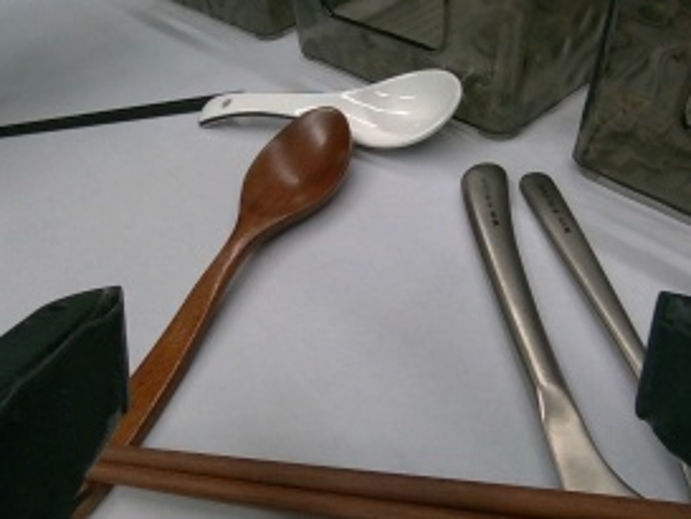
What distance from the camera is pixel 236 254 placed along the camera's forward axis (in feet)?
0.642

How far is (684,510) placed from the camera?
120 millimetres

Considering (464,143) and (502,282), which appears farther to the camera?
(464,143)

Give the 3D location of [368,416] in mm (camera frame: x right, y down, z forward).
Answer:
(6, 45, 158)

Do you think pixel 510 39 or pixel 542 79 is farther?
pixel 542 79

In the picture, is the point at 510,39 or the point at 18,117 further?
the point at 18,117

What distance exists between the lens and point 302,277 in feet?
0.654

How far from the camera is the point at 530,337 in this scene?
6.55 inches

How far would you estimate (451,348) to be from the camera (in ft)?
0.560

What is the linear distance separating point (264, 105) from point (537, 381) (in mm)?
175

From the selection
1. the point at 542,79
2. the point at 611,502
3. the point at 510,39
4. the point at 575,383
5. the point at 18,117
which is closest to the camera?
the point at 611,502

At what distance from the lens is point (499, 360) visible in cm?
16.6

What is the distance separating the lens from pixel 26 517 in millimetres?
60

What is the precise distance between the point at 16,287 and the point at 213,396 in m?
0.107

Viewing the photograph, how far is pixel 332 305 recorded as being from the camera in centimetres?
18.8

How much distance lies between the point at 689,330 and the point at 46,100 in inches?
13.91

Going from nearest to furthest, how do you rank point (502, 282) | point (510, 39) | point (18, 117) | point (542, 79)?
1. point (502, 282)
2. point (510, 39)
3. point (542, 79)
4. point (18, 117)

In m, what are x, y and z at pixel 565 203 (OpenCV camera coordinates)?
(0.081, -0.020, 0.205)

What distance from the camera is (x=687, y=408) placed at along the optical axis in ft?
0.272

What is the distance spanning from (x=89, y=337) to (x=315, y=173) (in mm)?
154

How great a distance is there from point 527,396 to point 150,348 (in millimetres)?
122

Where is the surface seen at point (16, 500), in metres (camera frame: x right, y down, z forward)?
(-0.036, 0.027, 0.058)

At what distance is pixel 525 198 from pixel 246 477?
5.65 inches
